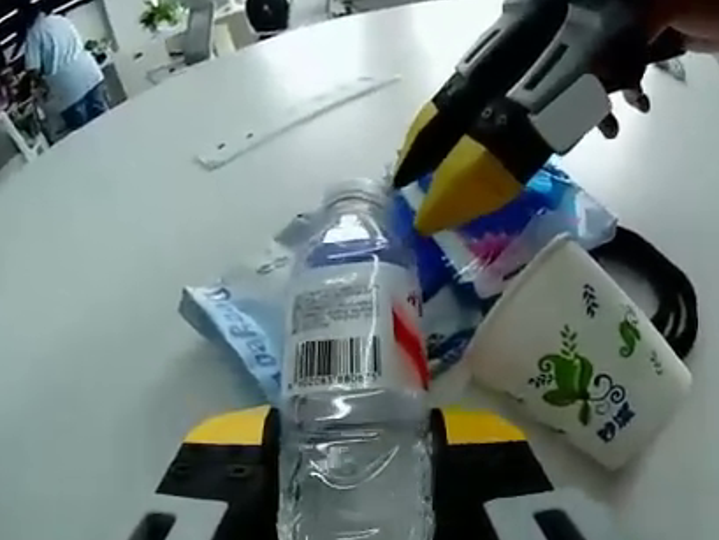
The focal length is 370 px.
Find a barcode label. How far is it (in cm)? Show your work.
Location: (324, 361)
Edge pixels: (296, 364), (381, 358)
Size in pixels = √((381 - 296)² + (364 - 358)²) = 85 px
Actual size ≈ 2.4 cm
Depth = focal length × actual size / size in pixels = 370 × 2.4 / 85 = 10.4 cm
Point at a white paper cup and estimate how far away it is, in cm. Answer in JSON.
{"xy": [565, 343], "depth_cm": 10.9}
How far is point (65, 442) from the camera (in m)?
0.156
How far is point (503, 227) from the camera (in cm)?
18.5
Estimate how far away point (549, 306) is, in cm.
11.5
